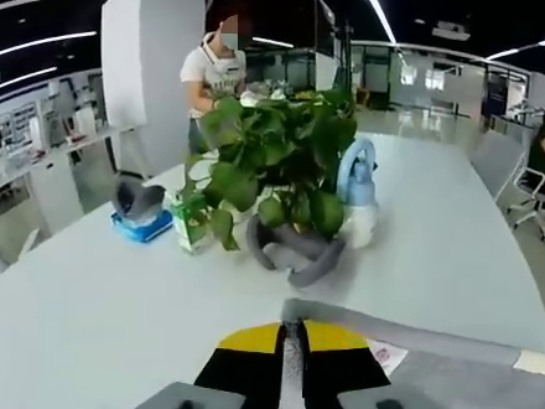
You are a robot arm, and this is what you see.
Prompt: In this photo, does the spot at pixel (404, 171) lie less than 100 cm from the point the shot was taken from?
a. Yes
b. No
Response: a

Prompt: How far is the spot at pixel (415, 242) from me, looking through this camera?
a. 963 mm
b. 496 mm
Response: b

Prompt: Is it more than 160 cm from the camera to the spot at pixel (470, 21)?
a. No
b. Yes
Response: b

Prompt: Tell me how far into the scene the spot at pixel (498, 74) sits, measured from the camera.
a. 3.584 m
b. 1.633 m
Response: a

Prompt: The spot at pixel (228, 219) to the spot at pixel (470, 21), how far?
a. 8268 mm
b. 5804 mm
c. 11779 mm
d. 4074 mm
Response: b

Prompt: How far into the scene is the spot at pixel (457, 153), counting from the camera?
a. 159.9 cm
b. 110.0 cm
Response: b

